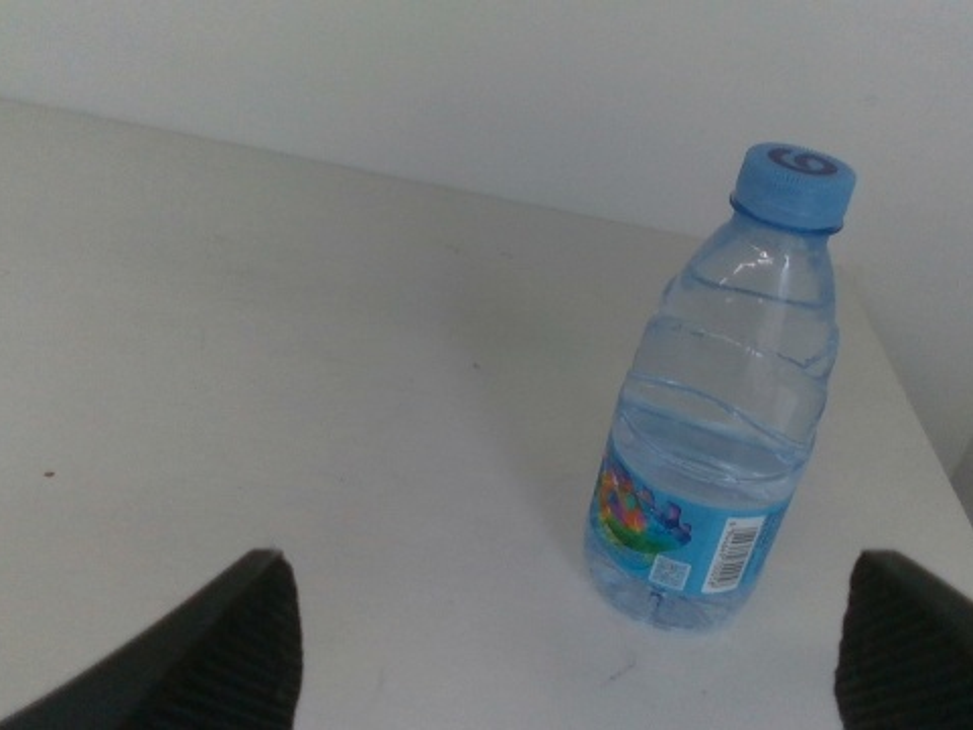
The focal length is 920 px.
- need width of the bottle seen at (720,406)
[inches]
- To grasp the bottle seen at (720,406), the gripper must open about 2.3in.
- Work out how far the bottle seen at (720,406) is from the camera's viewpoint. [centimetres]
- Measured from the camera, the bottle seen at (720,406) is 26.6cm away.
